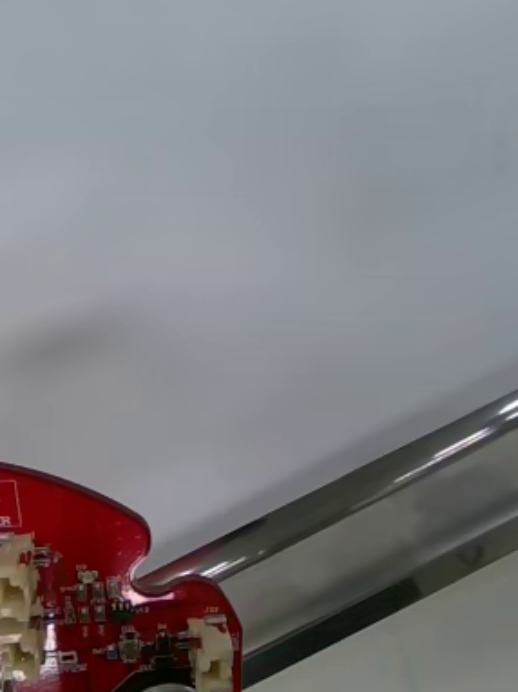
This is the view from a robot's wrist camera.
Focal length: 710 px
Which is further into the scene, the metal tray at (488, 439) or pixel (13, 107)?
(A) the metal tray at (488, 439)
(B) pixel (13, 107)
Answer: A
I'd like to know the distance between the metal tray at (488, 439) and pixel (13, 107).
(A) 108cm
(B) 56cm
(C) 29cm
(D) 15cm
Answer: D
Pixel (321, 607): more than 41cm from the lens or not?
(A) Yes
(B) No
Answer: B
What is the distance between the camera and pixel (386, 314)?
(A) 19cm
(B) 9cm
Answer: A
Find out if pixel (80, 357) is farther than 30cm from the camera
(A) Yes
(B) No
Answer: B
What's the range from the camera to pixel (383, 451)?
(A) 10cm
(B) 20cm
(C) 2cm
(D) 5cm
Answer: B
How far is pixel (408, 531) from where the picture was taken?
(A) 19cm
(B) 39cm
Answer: A
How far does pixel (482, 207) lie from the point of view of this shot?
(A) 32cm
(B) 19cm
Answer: B
